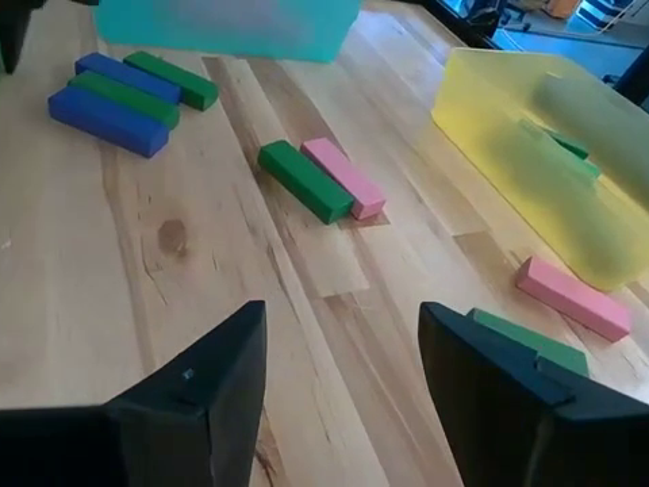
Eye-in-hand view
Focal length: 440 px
the depth at the pink block at (318, 148)? In centimetres, please. A rough figure will do. -> 34
In the gripper's frame, what is the left/right and up/down move toward the blue block at (129, 129)? In centimetres, please. A rough figure will do. Count right and down as positive. -> -13, -2
I need the approach-axis distance from the fingertips to the blue block at (129, 129). In centimetres, please. A rough figure will do. -> 20
